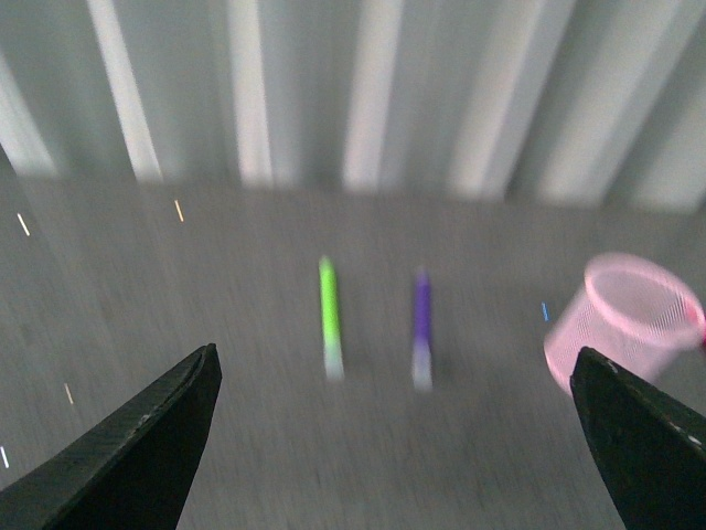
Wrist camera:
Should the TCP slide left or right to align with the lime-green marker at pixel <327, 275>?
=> Hmm, left.
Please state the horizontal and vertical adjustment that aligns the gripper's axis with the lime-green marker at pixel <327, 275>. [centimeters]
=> You'd move 3.5 centimeters left and 16.8 centimeters down.
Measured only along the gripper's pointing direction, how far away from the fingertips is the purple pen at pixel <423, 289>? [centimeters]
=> Still 32.4 centimeters.
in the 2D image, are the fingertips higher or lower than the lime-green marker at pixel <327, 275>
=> The fingertips are lower in the 2D image.
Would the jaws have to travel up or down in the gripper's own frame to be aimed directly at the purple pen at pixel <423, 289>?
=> Go down.
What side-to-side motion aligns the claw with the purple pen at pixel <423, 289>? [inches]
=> About 2.7 inches right, I think.
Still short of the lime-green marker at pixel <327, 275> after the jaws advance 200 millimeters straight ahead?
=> Yes.
